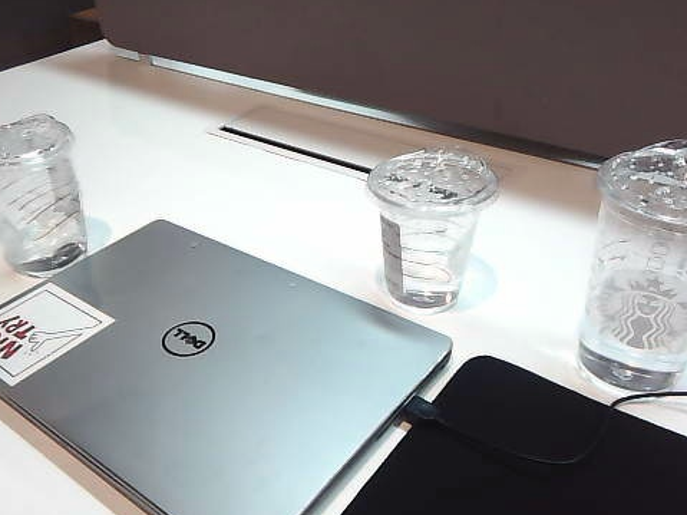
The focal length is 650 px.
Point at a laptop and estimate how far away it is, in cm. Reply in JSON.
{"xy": [212, 379], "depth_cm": 45.2}
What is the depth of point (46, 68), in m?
1.15
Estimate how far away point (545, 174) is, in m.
0.71
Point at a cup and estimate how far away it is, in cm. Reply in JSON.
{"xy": [663, 268], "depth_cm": 37.8}
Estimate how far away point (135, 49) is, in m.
1.12
